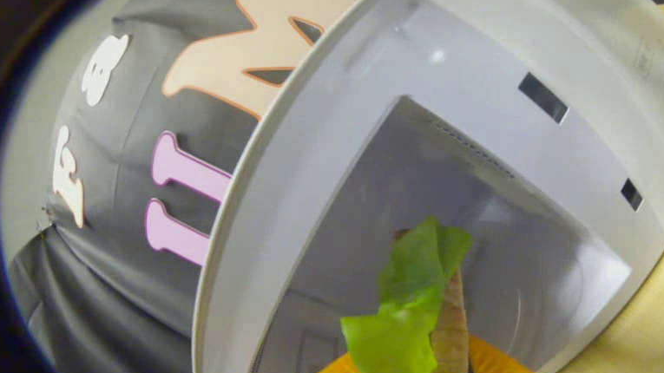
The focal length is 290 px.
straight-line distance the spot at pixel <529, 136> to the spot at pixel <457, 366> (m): 0.10
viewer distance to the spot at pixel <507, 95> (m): 0.08
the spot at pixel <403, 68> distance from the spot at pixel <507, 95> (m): 0.04
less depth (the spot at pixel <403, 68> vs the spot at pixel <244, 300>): spot at pixel <403, 68>
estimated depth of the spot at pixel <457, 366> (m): 0.07
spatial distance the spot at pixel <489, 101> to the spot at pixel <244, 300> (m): 0.12
